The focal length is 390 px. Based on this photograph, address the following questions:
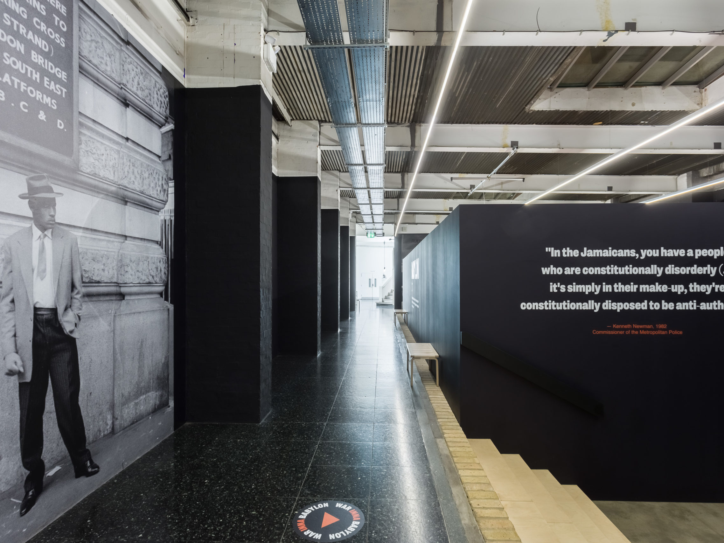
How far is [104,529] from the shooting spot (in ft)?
7.57

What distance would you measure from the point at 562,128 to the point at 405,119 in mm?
3129

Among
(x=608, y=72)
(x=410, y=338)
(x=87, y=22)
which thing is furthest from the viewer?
(x=410, y=338)

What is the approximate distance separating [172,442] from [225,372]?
730mm

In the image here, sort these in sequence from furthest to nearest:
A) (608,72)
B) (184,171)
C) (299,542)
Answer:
(608,72) > (184,171) > (299,542)

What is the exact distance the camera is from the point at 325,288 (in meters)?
10.5

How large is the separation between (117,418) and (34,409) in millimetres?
753

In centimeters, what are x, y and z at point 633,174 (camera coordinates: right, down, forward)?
(781, -278, 1108)

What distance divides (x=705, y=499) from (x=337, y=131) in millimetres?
6575

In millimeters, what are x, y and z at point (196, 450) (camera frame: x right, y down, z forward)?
(-1396, 1515, 3298)

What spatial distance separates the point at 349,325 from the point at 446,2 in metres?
9.13

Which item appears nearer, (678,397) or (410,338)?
(678,397)

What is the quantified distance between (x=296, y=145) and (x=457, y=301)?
4648mm

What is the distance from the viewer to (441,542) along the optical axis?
216 cm

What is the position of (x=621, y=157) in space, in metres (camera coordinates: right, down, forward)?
(5.99, -2.63, 8.91)

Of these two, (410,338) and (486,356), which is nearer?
(486,356)

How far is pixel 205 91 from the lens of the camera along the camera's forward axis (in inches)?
153

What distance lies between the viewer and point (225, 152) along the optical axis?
3.89 m

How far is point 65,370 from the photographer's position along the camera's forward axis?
2.44 metres

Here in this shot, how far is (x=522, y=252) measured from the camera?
4113mm

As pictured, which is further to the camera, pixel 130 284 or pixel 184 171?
pixel 184 171

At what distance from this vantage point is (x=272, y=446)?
3.37 m

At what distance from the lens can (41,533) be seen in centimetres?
226
